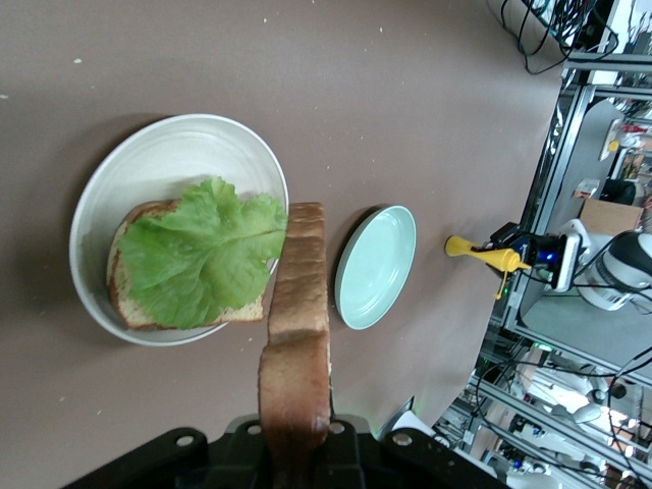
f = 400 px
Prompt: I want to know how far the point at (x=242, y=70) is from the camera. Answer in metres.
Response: 0.344

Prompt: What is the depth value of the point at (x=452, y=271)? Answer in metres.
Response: 0.979

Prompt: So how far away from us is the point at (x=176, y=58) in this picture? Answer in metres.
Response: 0.298

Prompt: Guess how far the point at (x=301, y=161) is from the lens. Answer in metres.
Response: 0.437

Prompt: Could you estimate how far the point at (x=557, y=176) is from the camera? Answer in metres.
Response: 1.814

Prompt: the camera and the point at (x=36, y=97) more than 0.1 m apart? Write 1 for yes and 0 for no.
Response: 1

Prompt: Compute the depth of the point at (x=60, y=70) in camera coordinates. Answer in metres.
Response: 0.245

